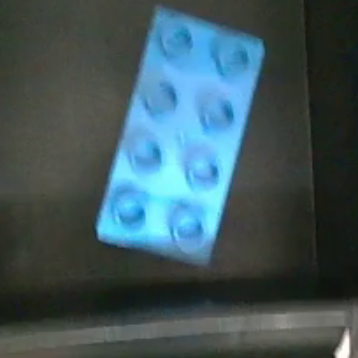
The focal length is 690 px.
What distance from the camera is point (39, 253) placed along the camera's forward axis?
202mm

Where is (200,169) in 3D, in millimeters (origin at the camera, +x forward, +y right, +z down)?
(189, 6, -2)

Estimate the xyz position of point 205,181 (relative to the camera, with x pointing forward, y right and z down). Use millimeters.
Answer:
(188, 8, 1)

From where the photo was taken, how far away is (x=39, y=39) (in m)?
0.21

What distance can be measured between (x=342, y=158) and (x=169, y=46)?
5.6cm

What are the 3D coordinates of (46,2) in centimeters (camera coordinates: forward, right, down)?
(20.9, -3.8, -5.1)

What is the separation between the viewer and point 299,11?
217 mm

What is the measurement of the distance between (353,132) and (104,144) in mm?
73

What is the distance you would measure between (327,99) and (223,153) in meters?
0.04

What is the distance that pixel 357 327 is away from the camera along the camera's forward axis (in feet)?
0.56

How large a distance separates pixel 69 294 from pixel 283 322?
0.07 metres

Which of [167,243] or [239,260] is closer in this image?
[167,243]

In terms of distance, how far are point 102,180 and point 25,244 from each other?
0.03m

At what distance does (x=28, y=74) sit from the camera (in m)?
0.21

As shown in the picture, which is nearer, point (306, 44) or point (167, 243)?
point (167, 243)

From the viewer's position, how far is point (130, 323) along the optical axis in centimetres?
16.4

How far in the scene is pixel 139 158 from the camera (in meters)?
0.19

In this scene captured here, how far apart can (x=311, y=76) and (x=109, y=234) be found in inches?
3.17

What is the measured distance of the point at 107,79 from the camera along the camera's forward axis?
20.9cm

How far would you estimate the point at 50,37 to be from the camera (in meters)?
0.21
